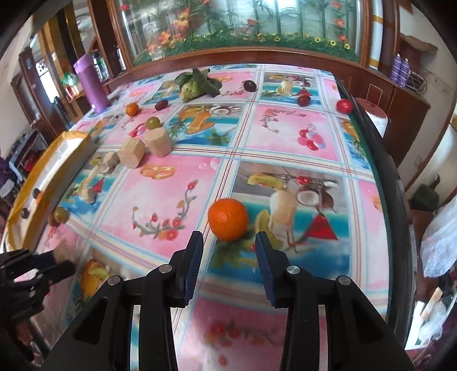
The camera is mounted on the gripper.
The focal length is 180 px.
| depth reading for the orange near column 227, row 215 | 12.9 cm |
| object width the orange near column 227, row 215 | 3.1 cm |
